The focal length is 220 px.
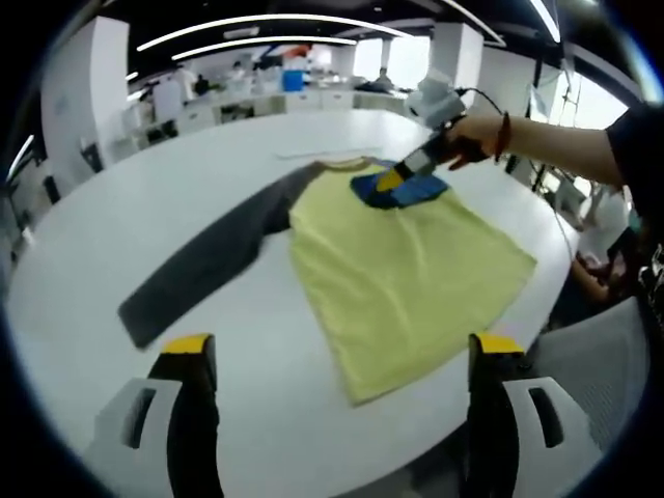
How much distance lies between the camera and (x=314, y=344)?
0.616 ft

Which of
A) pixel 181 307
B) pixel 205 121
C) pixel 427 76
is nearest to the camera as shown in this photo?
pixel 181 307

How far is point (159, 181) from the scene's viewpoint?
1.354 ft

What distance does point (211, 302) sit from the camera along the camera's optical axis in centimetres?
20.7

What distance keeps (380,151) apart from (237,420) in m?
0.618

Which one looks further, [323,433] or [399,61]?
[399,61]

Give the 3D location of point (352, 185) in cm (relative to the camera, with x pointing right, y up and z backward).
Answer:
(2.2, 10.6, -39.0)

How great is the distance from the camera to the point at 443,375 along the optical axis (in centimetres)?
16.6

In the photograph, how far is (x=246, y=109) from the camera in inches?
143.04

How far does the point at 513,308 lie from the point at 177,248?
47.4cm

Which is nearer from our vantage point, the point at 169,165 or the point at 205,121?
the point at 169,165

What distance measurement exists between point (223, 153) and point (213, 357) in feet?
1.976

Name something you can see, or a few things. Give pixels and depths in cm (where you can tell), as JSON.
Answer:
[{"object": "large white table", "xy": [125, 228]}, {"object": "garment", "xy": [405, 275], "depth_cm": 25.4}]

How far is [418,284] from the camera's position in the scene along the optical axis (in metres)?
0.244

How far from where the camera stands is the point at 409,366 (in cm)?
17.4

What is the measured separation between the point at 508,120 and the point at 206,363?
35.8cm

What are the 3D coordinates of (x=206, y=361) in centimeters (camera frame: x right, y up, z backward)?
(-5.8, -5.1, -7.3)

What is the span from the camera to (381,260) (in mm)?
267
